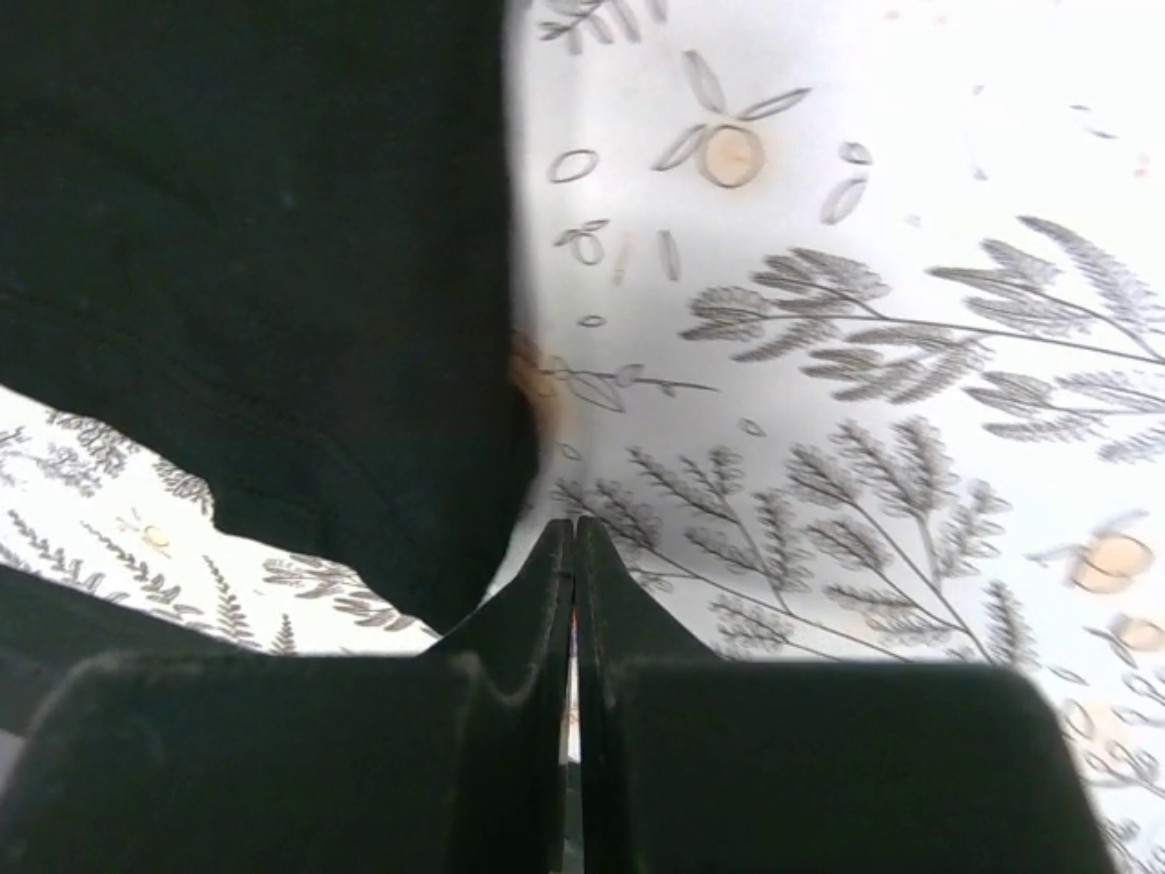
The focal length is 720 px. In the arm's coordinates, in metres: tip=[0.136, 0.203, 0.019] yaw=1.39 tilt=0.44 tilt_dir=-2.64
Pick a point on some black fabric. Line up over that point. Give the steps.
Black fabric: pixel (257, 190)
Where the gripper would land: (588, 513)
Error right in the picture ~ -0.059 m
Error up in the picture ~ 0.067 m
Picture right, in the arm's axes = (cos(yaw), sin(yaw)) = (cos(1.39), sin(1.39)) = (0.180, 0.984)
Picture up, in the arm's axes = (-sin(yaw), cos(yaw)) = (-0.984, 0.180)
Move = error right * picture right + error up * picture up = -0.059 * (0.180, 0.984) + 0.067 * (-0.984, 0.180) = (-0.077, -0.046) m
New position = tip + move = (0.136, 0.203) + (-0.077, -0.046) = (0.059, 0.157) m
Length of the move = sqrt((-0.077)**2 + (-0.046)**2) = 0.090 m
Lined up to begin with (within 0.02 m)? 0.090 >= 0.02, so no
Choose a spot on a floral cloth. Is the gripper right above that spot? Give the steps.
Floral cloth: pixel (843, 259)
Where the gripper would land: (588, 513)
Error right in the picture ~ 0.043 m
Error up in the picture ~ 0.060 m
Picture right, in the arm's axes = (cos(yaw), sin(yaw)) = (cos(1.39), sin(1.39)) = (0.180, 0.984)
Picture up, in the arm's axes = (-sin(yaw), cos(yaw)) = (-0.984, 0.180)
Move = error right * picture right + error up * picture up = 0.043 * (0.180, 0.984) + 0.060 * (-0.984, 0.180) = (-0.051, 0.053) m
New position = tip + move = (0.136, 0.203) + (-0.051, 0.053) = (0.085, 0.256) m
Length of the move = sqrt((-0.051)**2 + 0.053**2) = 0.074 m
Lined up (within 0.02 m)? 0.074 >= 0.02, so no
